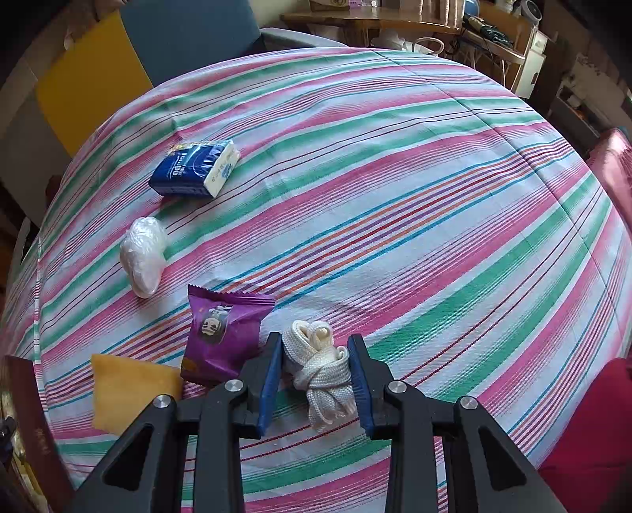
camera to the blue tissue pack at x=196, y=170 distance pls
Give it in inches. 6.5
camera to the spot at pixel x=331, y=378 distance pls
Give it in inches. 4.1
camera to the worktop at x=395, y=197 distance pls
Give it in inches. 6.5
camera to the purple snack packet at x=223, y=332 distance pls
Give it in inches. 4.3
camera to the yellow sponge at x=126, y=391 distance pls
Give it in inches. 4.1
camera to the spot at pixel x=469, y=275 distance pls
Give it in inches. 5.3
